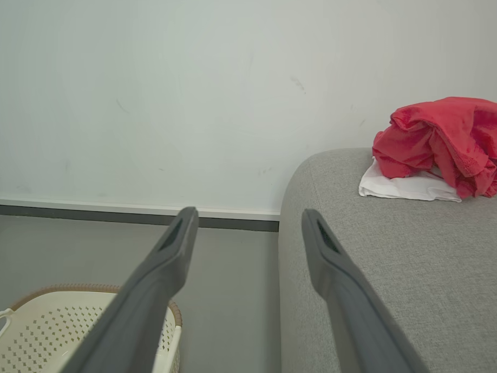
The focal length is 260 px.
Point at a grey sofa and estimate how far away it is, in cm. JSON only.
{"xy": [449, 275], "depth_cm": 23.3}
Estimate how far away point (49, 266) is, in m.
0.694
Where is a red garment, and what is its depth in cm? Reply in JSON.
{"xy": [449, 139], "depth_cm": 27.3}
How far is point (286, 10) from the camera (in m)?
0.510
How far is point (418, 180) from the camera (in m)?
0.336
